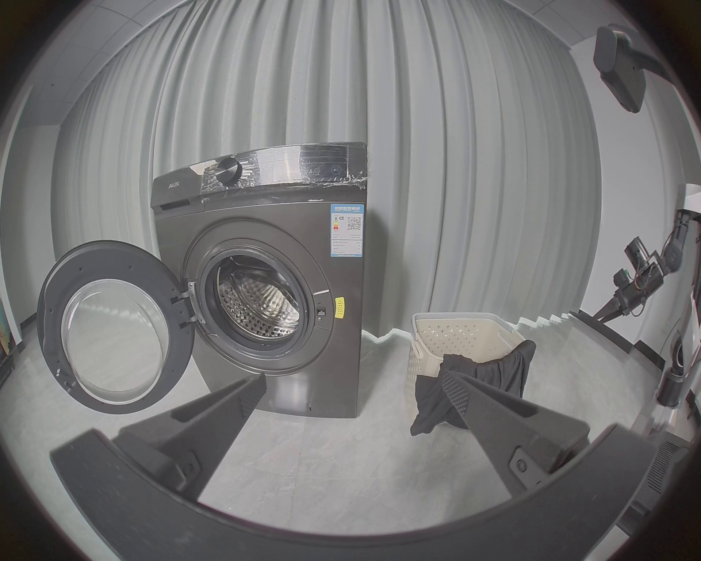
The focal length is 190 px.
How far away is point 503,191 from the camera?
841 mm

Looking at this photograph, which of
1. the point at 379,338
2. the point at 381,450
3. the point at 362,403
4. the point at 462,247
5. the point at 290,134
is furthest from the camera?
the point at 379,338

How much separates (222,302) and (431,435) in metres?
0.846

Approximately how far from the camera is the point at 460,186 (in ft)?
2.750

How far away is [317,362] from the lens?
0.500 metres

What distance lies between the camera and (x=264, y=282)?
0.705m

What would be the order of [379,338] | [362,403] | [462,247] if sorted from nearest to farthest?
[362,403], [462,247], [379,338]

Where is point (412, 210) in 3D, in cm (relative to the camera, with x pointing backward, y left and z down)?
(-92.6, -32.5, -36.0)

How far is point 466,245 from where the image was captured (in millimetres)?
923

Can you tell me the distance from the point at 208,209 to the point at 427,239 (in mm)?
917

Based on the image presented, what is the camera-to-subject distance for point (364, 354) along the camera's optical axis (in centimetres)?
96.9

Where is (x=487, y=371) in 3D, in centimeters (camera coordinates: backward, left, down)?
(-43.3, -38.8, 25.8)

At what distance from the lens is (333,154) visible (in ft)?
1.092

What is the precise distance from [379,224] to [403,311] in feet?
1.737

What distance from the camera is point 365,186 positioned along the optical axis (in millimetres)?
349

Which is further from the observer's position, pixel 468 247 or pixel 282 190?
pixel 468 247

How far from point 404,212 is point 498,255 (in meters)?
0.675

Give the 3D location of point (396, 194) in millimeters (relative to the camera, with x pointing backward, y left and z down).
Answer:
(-838, -218, -407)

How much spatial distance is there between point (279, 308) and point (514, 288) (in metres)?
1.474

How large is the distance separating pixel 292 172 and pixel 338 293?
275 mm

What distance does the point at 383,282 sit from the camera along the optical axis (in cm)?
96.9

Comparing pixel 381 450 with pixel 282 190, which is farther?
pixel 381 450

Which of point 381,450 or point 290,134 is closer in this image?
point 381,450
